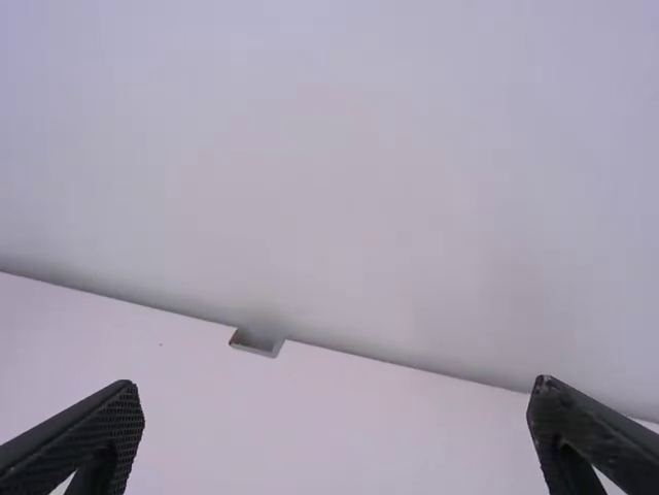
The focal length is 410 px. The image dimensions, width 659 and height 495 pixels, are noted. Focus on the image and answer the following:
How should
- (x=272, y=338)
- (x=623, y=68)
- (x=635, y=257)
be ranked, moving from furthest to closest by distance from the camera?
(x=272, y=338) → (x=635, y=257) → (x=623, y=68)

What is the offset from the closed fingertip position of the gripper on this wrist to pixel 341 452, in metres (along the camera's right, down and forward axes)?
(0.010, 0.160, 0.298)

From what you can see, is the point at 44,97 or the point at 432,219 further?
the point at 44,97

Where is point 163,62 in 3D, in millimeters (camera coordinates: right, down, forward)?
(-156, -176, 372)

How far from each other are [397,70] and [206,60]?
0.564 ft

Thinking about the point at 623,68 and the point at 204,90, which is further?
the point at 204,90

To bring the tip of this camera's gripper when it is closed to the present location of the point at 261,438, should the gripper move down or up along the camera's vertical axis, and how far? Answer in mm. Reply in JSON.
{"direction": "down", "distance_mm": 152}

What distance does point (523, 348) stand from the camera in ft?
1.416

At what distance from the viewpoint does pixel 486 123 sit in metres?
0.320

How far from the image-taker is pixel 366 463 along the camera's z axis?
1.261 feet

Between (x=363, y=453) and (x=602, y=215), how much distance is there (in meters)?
0.304

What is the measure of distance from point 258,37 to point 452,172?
0.655 feet

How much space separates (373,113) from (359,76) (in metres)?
0.032

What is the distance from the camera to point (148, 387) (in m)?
0.448

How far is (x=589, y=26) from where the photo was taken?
0.270m

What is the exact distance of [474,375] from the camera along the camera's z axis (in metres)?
0.475

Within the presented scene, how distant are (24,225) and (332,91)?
19.79 inches

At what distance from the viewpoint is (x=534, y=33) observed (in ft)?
0.921

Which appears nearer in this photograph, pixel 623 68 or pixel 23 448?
pixel 23 448

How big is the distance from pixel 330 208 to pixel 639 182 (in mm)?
259

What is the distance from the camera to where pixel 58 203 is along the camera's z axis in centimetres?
52.1

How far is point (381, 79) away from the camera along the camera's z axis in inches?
12.83

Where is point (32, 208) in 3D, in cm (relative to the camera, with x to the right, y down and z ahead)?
(-40.5, -5.9, 54.3)

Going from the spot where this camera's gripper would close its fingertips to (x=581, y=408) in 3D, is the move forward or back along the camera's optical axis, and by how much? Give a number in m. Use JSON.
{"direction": "back", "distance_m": 0.020}

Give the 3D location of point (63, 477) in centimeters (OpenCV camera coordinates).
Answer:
(-4.6, 3.9, 6.9)

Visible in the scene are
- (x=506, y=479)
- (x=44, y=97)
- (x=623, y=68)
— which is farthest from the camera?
(x=44, y=97)

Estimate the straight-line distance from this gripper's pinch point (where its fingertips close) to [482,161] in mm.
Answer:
294
